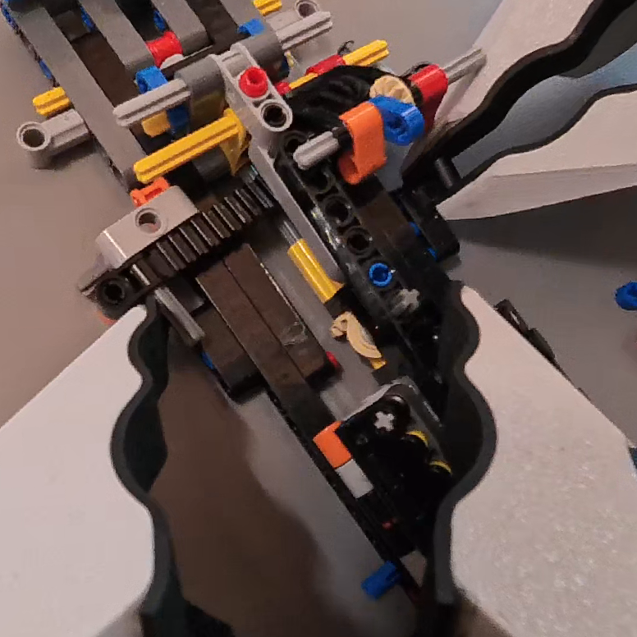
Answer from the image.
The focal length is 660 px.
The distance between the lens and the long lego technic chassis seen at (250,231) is 15.8 cm.
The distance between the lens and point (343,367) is 15.5 cm.
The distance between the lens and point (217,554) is 14.1 cm.
